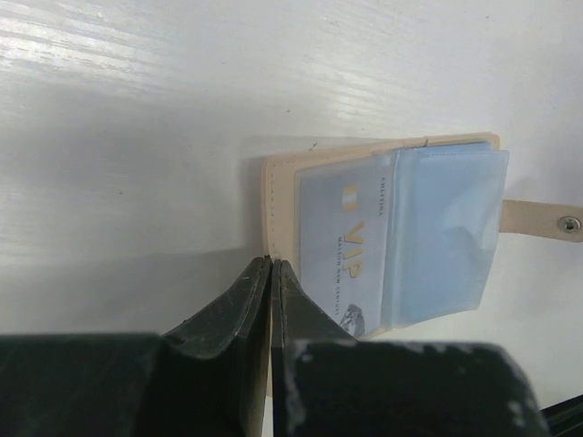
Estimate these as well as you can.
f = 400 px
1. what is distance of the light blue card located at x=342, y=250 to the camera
About 6.9 inches.
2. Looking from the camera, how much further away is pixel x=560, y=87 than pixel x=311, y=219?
About 3.5 inches.
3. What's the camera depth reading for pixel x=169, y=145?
About 5.5 inches.
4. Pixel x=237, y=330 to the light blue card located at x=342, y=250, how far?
About 4.0 inches.
